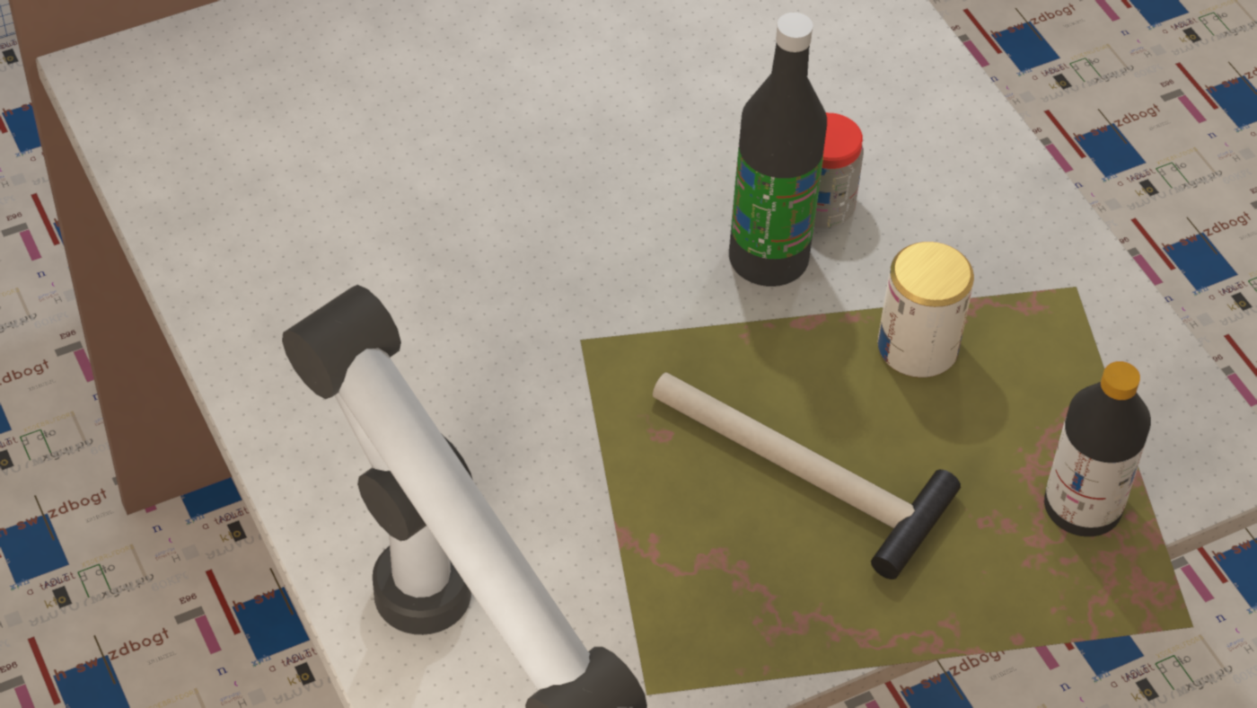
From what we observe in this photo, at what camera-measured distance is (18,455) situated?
317.7 centimetres

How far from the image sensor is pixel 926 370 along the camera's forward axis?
7.471 ft

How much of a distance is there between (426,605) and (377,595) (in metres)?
0.043

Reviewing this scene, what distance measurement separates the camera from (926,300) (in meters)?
2.204

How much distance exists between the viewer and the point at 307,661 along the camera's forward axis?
300.6cm

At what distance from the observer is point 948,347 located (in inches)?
88.98

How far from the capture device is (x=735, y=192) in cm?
229.4

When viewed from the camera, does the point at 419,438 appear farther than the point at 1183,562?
No

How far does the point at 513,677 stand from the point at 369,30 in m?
0.762

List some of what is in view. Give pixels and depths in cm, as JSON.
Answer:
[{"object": "can", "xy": [925, 309], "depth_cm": 220.9}]

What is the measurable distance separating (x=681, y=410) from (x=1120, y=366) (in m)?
0.398

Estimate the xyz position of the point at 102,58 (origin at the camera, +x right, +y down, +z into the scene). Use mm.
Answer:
(-519, -291, 2505)

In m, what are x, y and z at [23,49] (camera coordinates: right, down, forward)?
(-0.593, -0.298, 2.488)

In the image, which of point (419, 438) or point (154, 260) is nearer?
point (419, 438)

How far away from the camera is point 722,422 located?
222.6 centimetres

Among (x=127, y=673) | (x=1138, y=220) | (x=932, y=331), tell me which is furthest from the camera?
(x=1138, y=220)

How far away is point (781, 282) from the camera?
234.8 centimetres

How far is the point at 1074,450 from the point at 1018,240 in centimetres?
33.8
